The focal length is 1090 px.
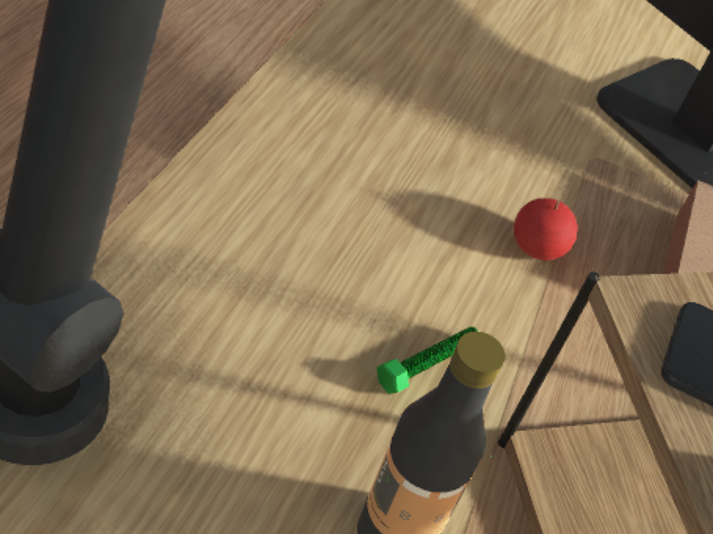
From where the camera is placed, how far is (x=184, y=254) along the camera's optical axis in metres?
0.95

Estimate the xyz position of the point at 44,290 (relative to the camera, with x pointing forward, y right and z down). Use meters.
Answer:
(0.695, -0.193, 0.015)

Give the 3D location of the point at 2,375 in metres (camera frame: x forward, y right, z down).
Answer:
(0.757, -0.238, 0.073)

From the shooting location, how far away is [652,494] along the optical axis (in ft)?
2.83

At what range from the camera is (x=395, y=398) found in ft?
2.94

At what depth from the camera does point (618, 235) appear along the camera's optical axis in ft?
3.54

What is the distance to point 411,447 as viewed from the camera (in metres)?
0.70

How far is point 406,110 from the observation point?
44.89 inches

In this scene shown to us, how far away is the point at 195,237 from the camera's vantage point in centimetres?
96.9

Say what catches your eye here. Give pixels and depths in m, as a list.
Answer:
- bolt [414,365]: 0.899 m

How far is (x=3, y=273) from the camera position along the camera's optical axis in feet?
2.29
